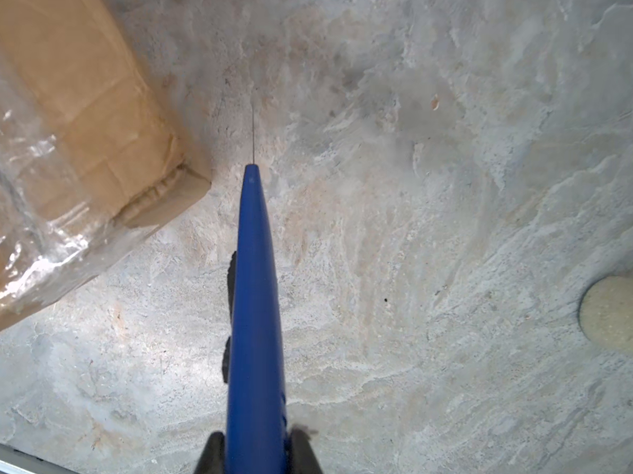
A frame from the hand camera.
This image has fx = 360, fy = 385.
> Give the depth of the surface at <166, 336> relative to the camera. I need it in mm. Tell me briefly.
Maybe 285 millimetres.
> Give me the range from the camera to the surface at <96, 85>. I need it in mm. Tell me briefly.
The camera is 129 millimetres from the surface at <96, 85>.
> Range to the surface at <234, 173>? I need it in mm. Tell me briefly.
I'd say 288 millimetres.
